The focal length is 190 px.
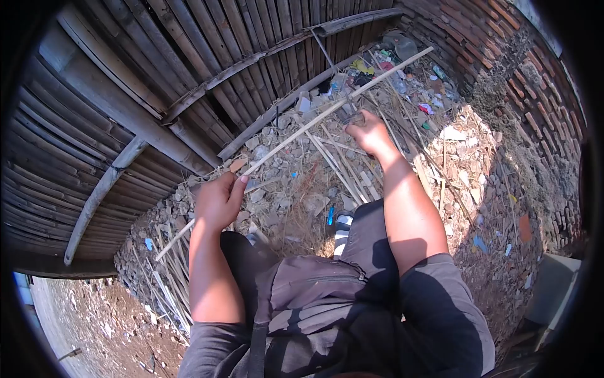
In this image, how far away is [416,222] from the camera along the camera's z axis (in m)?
0.288

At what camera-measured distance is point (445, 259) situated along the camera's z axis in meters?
0.238

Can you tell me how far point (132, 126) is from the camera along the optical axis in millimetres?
389

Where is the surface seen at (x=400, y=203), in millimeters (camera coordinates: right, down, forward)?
(184, 32, 317)

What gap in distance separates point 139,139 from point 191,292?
473 mm

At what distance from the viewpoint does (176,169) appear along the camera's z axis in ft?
2.234

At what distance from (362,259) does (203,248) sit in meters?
0.320

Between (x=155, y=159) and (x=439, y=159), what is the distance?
1249 millimetres

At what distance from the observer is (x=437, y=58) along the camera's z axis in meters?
0.812

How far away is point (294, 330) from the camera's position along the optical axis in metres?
0.274

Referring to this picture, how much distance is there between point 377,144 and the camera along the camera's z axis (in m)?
0.356

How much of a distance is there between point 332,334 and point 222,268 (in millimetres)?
220

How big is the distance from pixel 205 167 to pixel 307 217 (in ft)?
1.527

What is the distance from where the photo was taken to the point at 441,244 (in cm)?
26.8

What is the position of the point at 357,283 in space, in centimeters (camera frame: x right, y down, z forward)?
(11.2, 18.9, 33.0)

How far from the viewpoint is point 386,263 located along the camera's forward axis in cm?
35.1

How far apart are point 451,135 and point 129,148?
139.8 cm

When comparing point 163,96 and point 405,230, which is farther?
point 163,96

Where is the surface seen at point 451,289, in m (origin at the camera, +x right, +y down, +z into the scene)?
(0.223, 0.152, 0.187)
